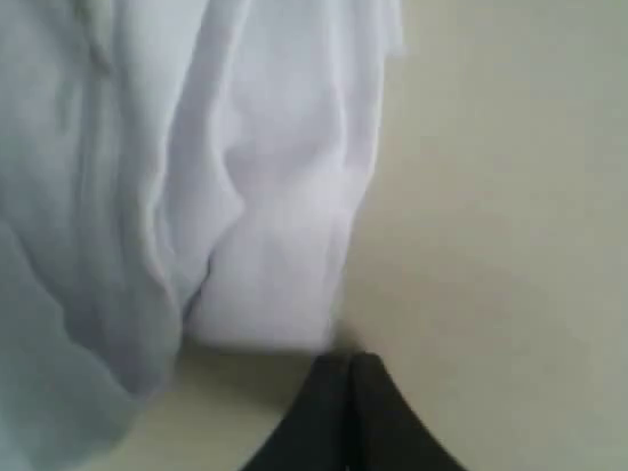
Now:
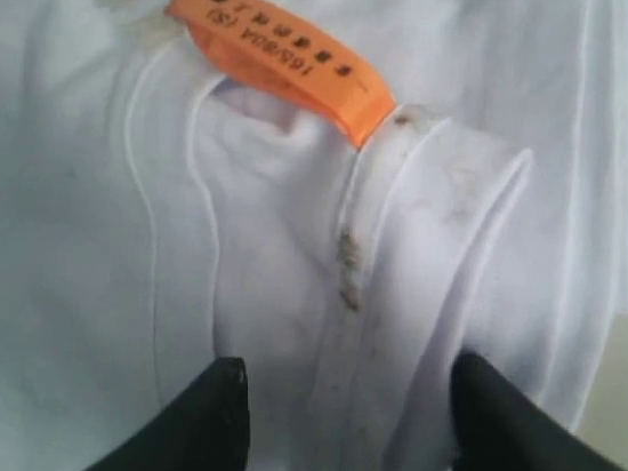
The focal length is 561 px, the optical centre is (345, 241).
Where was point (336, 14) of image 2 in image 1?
out of view
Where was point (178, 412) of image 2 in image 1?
on the gripper
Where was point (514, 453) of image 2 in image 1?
on the gripper
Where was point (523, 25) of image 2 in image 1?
out of view
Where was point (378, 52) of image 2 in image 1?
out of view
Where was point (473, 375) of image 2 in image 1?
on the gripper
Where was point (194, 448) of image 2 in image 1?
on the gripper
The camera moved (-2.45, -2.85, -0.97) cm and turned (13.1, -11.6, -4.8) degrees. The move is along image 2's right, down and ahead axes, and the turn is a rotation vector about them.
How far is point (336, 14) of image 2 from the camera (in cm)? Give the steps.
In image 1: out of view, so can't triangulate
Depth ≈ 13.9 cm
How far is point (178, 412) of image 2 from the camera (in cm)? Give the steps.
In image 1: it moves with the camera, so can't triangulate
Depth ≈ 9.2 cm
